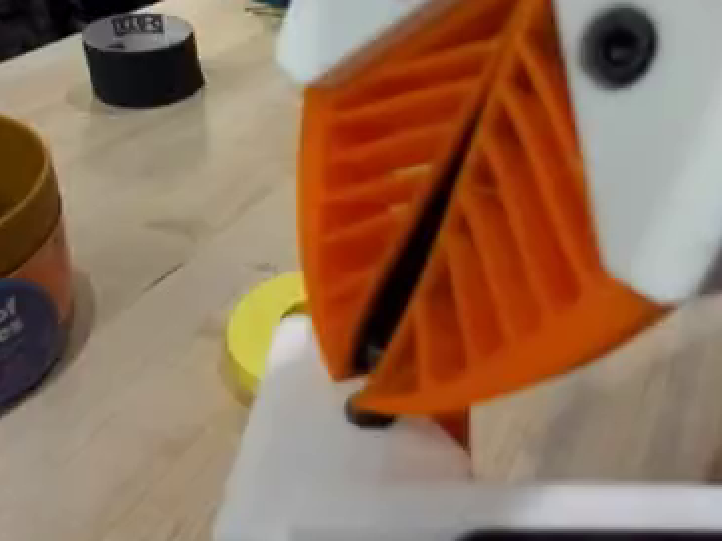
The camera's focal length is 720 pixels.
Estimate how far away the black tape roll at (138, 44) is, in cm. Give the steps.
Physical size: about 8.1 cm
Opposite edges: (91, 72), (195, 47)
Size in pixels = sqrt((195 - 91)^2 + (72 - 47)^2) = 107 px
Depth = focal length * physical size / size in pixels = 720 * 8.1 / 107 = 54.5 cm
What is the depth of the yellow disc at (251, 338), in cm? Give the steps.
Physical size: about 6.6 cm
Opposite edges: (228, 378), (290, 273)
Size in pixels = sqrt((290 - 228)^2 + (378 - 273)^2) = 122 px
Depth = focal length * physical size / size in pixels = 720 * 6.6 / 122 = 39.0 cm
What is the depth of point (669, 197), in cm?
10.4
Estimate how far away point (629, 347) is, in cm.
40.3
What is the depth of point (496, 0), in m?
0.13
